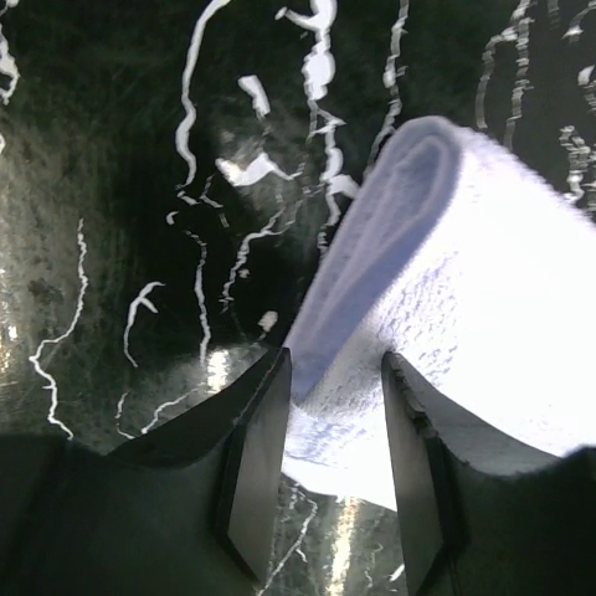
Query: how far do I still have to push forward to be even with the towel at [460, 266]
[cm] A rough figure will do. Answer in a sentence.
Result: Measured along the approach axis, the fingertips are short of the towel by 2 cm.
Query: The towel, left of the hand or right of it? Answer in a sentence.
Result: To grasp the towel, the jaws have to slide right.
